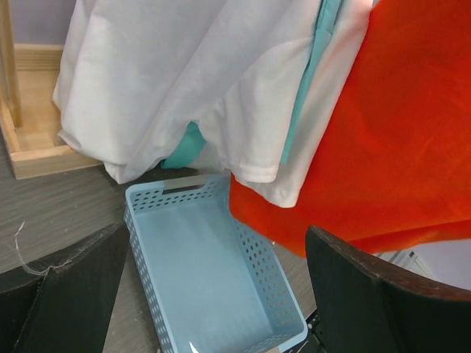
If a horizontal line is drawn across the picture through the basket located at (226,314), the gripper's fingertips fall above it.
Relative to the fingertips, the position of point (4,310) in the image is lower.
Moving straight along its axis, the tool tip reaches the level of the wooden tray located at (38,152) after 26 cm.
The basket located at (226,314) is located 41 cm from the end effector's fingertips.
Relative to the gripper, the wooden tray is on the left.
